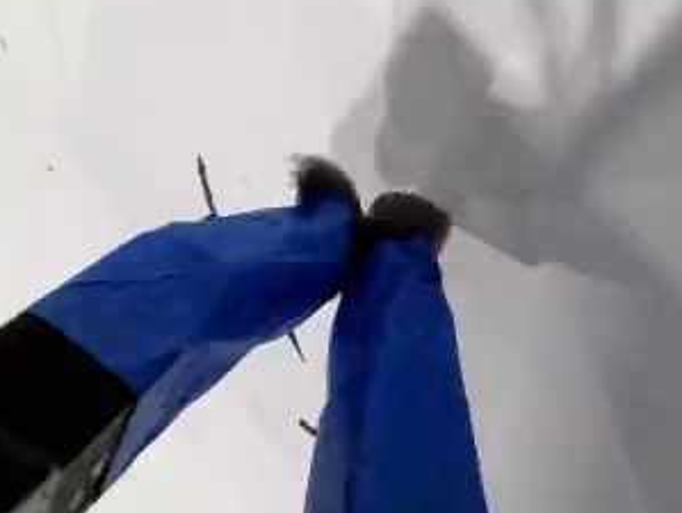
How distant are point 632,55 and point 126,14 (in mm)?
99

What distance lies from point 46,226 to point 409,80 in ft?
0.359

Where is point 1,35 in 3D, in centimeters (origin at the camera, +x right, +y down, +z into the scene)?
(-6.9, -4.5, 23.2)

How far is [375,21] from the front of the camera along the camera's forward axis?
164 mm

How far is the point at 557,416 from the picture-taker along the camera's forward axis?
16.4 cm

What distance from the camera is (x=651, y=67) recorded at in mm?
138

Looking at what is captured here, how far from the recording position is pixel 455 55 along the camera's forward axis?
0.515ft

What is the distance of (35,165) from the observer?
9.39 inches

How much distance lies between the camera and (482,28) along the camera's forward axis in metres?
0.153

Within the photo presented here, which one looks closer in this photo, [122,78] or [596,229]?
[596,229]

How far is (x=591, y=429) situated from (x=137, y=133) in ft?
0.334

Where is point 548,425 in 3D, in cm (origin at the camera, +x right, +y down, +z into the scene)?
(3.1, 2.5, 16.5)

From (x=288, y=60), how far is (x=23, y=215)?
0.311 ft

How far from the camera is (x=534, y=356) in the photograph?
16.3 centimetres

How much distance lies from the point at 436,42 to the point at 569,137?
24 mm

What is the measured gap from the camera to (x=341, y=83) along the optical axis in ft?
0.566

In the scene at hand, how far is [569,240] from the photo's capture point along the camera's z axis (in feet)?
0.503

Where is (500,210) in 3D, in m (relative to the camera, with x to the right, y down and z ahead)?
(0.023, -0.006, 0.159)

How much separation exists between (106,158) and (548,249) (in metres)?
0.100
